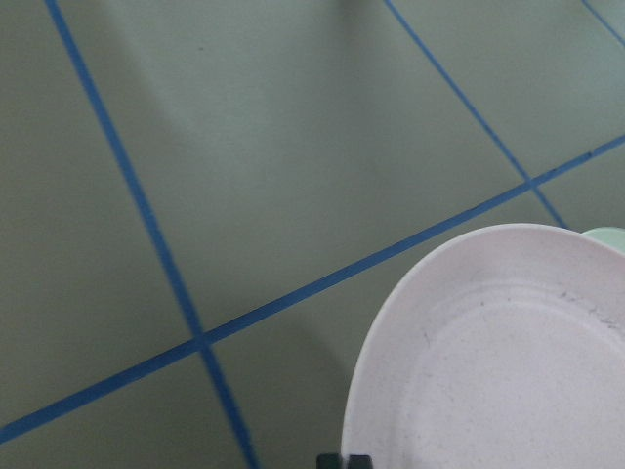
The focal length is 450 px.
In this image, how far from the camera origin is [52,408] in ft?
0.975

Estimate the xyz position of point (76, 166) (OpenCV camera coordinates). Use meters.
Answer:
(-0.197, -0.059, 0.378)

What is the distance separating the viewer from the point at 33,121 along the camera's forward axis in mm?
385

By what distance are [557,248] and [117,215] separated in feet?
1.033

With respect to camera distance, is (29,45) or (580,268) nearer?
(580,268)

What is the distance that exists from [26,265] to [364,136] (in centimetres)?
33.0

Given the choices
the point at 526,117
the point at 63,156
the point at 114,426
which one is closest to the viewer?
the point at 114,426

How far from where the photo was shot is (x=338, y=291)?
0.392 meters

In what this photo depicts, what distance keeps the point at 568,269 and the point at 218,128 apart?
32.4 centimetres

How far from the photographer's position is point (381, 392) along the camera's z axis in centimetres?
19.1

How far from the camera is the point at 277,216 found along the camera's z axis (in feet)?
1.342

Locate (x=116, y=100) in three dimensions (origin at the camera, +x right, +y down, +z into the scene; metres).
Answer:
(-0.180, -0.126, 0.417)

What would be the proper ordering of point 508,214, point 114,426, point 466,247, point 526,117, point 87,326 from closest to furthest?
point 466,247, point 114,426, point 87,326, point 508,214, point 526,117

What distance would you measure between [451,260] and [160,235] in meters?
0.248

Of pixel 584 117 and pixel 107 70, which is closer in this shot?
pixel 107 70

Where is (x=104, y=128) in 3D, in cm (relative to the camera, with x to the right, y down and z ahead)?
(-18.4, -9.6, 40.1)

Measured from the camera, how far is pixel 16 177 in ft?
1.179

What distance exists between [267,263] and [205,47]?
25.0 centimetres

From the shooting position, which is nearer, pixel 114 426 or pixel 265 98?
pixel 114 426

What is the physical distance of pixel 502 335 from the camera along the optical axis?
0.221 m

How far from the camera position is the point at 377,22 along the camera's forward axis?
0.576m

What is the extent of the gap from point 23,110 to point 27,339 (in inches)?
7.90

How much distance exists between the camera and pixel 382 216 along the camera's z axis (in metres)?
0.441
